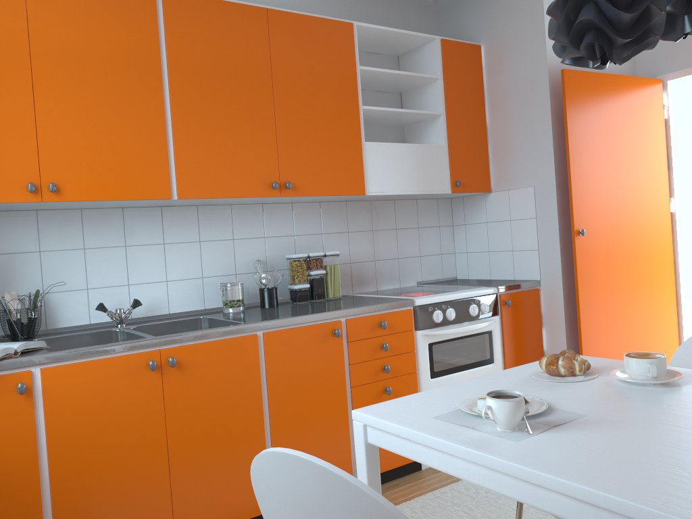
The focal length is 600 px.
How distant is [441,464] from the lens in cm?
119

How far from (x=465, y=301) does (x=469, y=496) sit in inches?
38.3

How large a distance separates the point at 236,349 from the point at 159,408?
1.23 ft

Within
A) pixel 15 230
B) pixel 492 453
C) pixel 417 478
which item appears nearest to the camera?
pixel 492 453

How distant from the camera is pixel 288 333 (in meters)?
2.57

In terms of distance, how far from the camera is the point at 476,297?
10.5 ft

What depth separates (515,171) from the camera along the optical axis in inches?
142

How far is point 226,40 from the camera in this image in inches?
110

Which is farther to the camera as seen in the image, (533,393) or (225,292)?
(225,292)

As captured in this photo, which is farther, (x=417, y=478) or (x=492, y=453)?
(x=417, y=478)

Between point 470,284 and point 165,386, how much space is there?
1.95m

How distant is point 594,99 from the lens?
3.38 m

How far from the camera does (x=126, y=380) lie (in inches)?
86.3

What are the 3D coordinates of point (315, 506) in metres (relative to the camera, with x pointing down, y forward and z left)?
(0.37, 0.88, 0.02)

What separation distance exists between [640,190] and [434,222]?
4.07ft

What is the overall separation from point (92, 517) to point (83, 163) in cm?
134

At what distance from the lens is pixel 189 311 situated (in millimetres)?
3023

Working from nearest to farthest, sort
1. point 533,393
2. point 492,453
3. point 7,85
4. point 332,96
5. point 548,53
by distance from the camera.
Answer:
point 492,453 → point 533,393 → point 7,85 → point 332,96 → point 548,53

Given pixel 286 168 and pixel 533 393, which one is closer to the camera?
pixel 533 393

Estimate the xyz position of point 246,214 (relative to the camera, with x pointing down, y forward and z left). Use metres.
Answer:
(-0.21, 3.22, 0.44)

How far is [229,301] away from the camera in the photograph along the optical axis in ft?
9.62

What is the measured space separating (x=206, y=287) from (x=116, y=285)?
17.7 inches

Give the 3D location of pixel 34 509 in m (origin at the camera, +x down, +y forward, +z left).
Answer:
(0.86, 2.02, 0.99)
